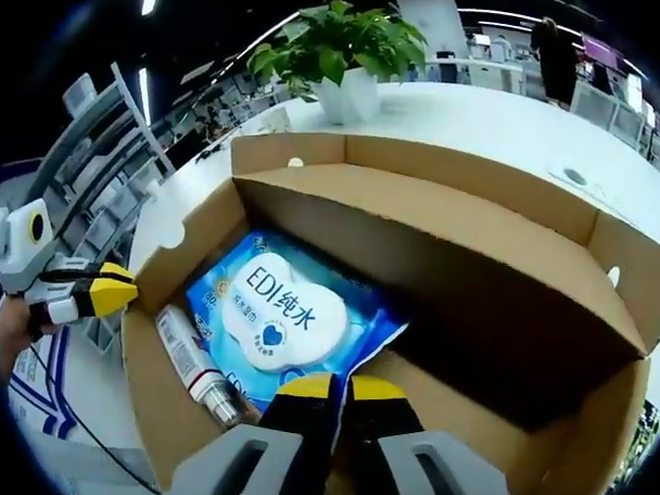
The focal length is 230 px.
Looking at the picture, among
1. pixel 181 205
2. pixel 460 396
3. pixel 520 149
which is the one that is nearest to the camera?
pixel 460 396

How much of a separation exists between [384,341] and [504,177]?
0.562ft

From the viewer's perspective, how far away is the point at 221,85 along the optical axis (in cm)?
436.9

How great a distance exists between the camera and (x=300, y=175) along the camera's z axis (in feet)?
0.61

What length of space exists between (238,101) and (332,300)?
6491mm

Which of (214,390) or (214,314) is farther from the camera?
(214,314)

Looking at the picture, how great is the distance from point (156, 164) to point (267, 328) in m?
2.29

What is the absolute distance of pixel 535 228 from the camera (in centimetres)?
12.4

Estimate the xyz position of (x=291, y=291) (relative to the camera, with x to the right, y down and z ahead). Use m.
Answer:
(-0.026, 0.030, 0.153)

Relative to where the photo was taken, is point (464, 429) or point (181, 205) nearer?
point (464, 429)

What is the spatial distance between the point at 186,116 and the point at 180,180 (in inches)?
216.31

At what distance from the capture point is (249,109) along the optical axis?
4677 millimetres

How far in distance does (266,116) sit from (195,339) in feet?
1.81

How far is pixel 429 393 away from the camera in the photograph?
0.10 meters

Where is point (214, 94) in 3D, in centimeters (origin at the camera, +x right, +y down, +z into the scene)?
(-297.9, -397.1, 439.1)

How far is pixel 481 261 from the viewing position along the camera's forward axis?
0.06m

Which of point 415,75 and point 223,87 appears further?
point 223,87

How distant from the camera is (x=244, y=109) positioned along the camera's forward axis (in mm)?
4655

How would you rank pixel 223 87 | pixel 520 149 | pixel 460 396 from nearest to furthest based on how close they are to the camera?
pixel 460 396 < pixel 520 149 < pixel 223 87

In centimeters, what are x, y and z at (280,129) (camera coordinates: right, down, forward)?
(-12.5, -29.7, 51.4)

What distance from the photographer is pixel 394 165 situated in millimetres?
228

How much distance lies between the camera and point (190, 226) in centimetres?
17.3

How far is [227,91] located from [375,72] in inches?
247.29
